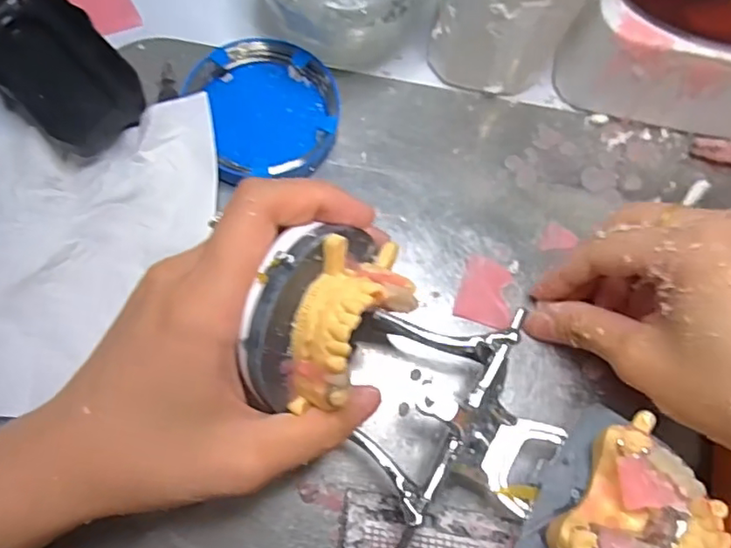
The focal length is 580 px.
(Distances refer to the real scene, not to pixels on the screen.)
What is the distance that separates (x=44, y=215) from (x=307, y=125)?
0.14 m

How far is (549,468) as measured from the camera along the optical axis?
23.2 cm

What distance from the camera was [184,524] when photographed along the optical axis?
0.784 ft

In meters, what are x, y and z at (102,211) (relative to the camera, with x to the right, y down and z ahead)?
(-0.126, -0.029, 0.268)

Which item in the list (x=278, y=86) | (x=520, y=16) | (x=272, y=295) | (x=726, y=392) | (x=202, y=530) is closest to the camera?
(x=272, y=295)

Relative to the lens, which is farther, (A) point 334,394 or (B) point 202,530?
(B) point 202,530

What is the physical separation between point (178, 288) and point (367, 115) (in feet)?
0.57

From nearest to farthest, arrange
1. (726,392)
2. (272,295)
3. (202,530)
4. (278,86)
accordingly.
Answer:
(272,295), (726,392), (202,530), (278,86)

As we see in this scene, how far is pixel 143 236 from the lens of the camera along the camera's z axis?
10.54 inches

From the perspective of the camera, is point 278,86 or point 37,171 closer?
point 37,171

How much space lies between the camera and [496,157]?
1.036 feet

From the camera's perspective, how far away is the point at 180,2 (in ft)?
1.09

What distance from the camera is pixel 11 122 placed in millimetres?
293

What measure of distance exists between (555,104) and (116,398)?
270mm

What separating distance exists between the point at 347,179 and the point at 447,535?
0.579 feet

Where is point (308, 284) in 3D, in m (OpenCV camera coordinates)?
(-0.019, 0.004, 0.186)

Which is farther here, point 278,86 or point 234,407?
point 278,86

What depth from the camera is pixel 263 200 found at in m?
0.18

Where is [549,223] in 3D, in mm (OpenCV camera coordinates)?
(90, -24, 303)

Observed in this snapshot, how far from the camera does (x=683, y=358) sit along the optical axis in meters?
0.21

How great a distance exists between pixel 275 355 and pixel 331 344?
0.063ft

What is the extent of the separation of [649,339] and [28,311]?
267 mm

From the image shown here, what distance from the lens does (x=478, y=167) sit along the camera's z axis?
0.31 meters
